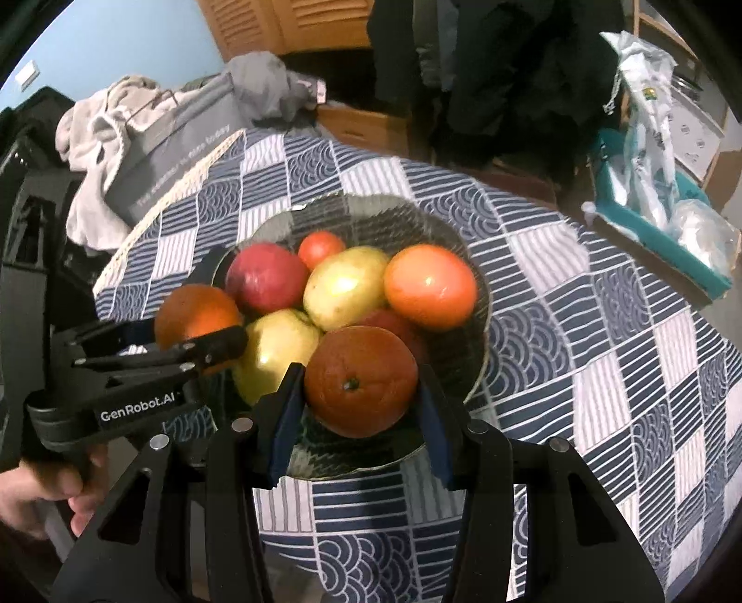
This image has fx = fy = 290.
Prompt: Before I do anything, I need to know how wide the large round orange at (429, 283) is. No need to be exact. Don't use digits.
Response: Six centimetres

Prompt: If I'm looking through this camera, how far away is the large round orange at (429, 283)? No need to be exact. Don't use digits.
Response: Eighteen centimetres

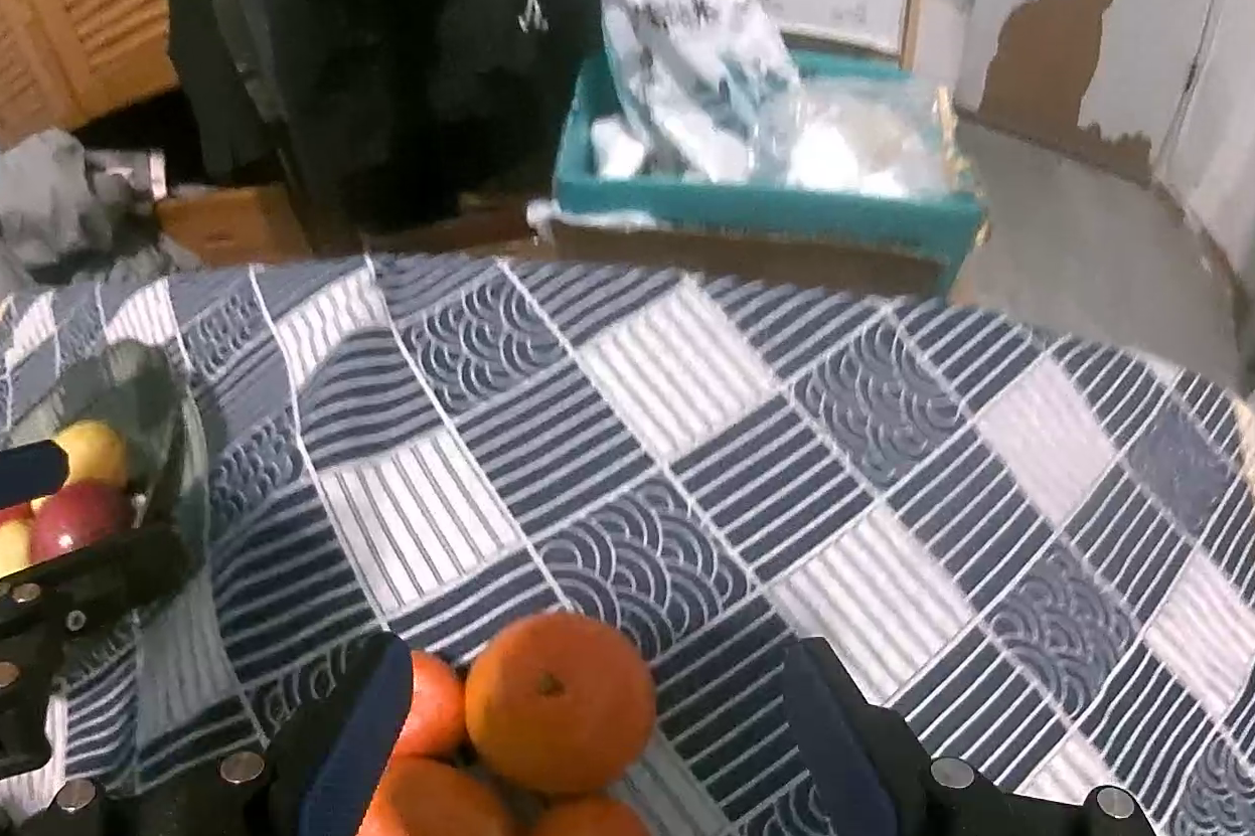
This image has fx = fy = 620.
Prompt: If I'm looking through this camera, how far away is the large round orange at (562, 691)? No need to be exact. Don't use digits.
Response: Nineteen centimetres

